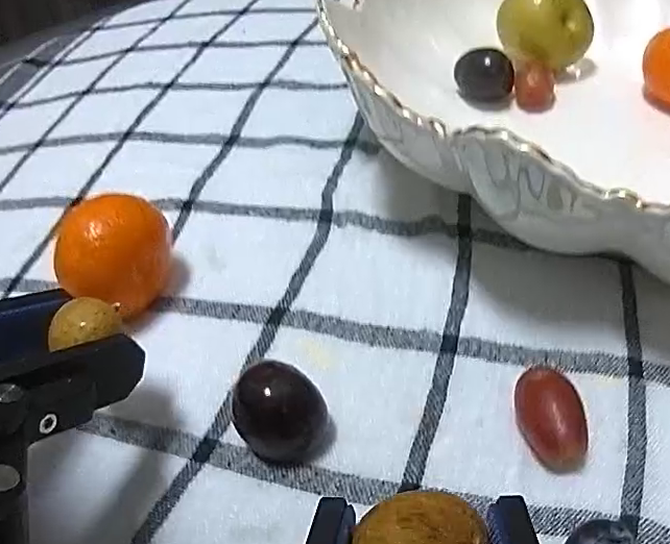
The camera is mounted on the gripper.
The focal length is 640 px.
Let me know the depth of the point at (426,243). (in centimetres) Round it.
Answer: 23 cm
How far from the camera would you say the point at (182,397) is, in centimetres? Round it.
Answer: 20 cm
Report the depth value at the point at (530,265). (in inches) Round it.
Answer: 9 in
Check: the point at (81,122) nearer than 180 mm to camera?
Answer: no
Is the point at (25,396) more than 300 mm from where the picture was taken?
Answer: no
